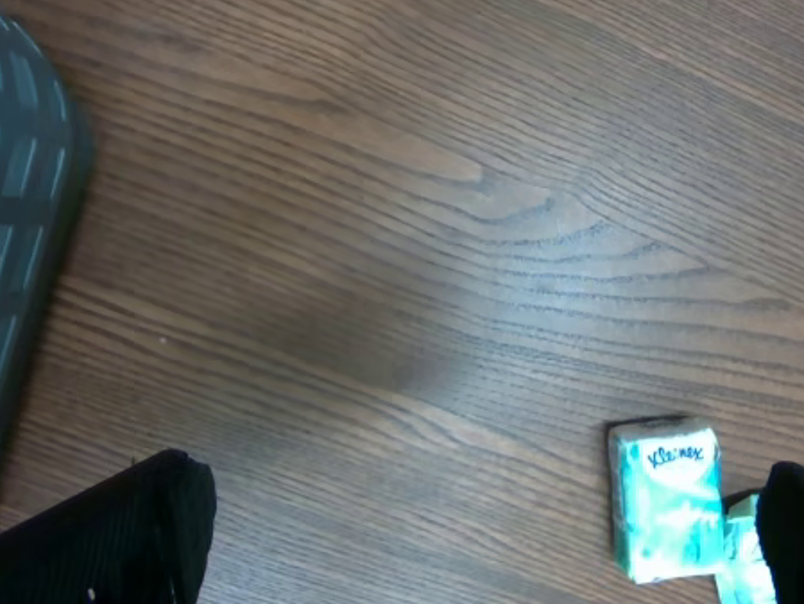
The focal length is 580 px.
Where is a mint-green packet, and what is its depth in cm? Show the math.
Pixel: (663, 450)
Endpoints: (614, 503), (721, 497)
Span in pixels = √((721 − 614)² + (503 − 497)²) = 107 px
True span ≈ 5.2 cm
Distance from the camera = focal length × true span / span in pixels = 580 × 5.2 / 107 = 28.2 cm
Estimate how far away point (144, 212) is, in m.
0.272
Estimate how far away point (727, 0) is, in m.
0.306
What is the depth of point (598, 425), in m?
0.309
